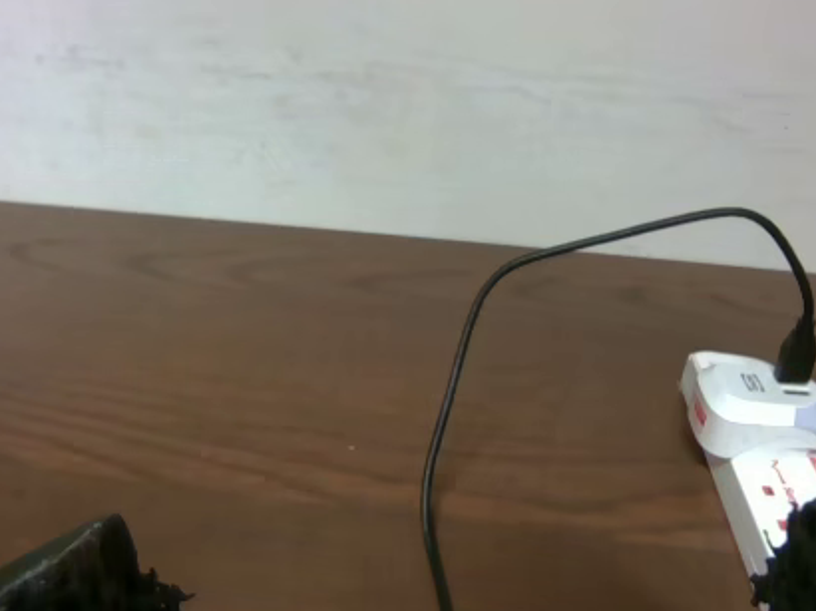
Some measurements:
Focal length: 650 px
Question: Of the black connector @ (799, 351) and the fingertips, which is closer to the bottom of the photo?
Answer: the fingertips

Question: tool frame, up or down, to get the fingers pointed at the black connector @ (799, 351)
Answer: down

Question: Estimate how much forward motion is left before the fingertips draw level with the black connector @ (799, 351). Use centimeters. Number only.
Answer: 22.5

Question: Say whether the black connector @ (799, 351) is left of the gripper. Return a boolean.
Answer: false

